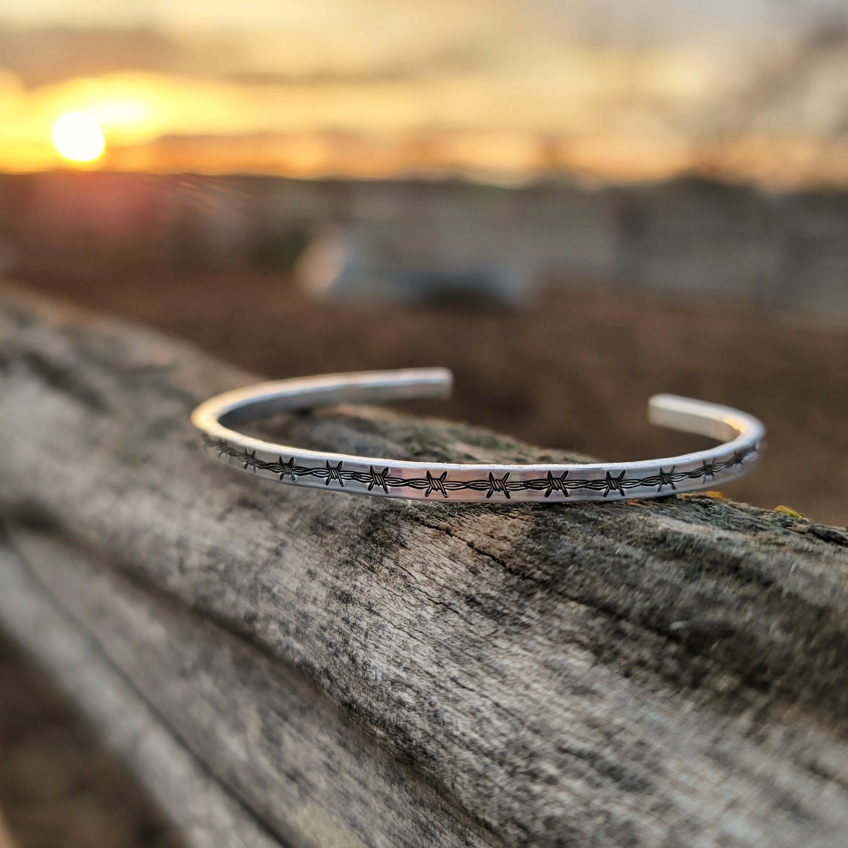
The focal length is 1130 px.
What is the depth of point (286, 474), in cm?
12.2
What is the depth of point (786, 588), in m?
0.095
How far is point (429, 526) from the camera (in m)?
0.113
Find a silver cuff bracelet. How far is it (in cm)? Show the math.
Position in the image: (459, 474)
Edge pixels: (192, 419), (756, 461)
Size in pixels = sqrt((756 - 192)^2 + (461 - 419)^2) = 566 px
Real size: about 6.1 cm
Distance = focal length * real size / size in pixels = 1130 * 6.1 / 566 = 12.2 cm
